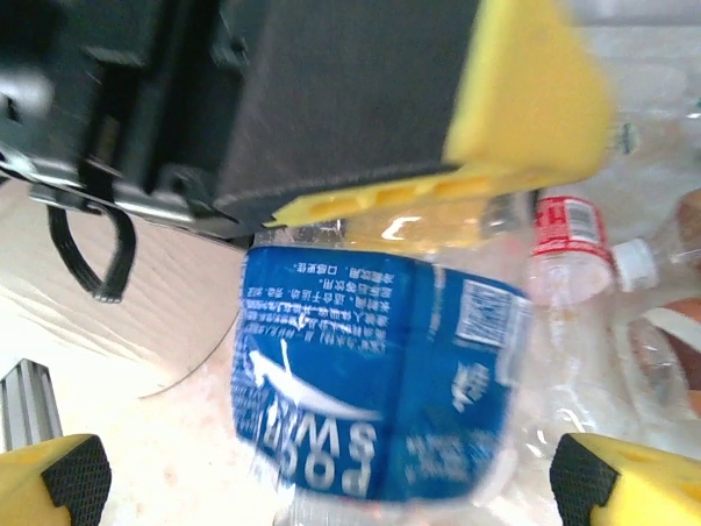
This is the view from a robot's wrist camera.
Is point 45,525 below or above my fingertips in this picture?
Below.
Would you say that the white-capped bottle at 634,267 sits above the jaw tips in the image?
Yes.
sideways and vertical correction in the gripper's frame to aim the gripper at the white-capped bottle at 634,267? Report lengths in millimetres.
Right 179mm, then down 34mm.
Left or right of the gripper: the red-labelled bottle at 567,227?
Right.
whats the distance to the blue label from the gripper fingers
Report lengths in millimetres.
Approx. 23mm.
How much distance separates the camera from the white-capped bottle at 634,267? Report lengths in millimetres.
Approx. 265mm.
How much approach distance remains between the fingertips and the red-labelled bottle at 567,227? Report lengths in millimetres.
Approx. 199mm.
